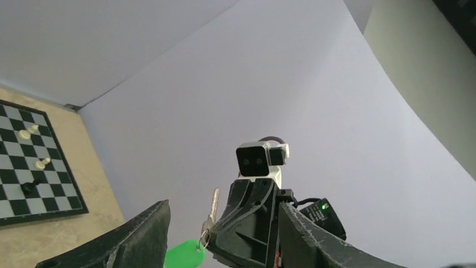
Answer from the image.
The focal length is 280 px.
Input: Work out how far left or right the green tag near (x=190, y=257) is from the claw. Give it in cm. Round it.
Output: Maybe 3 centimeters left.
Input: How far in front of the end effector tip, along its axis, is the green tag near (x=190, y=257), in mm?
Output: That'd be 10 millimeters.
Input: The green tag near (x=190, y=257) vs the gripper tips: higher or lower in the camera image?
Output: In the camera image, the green tag near (x=190, y=257) appears lower than the gripper tips.
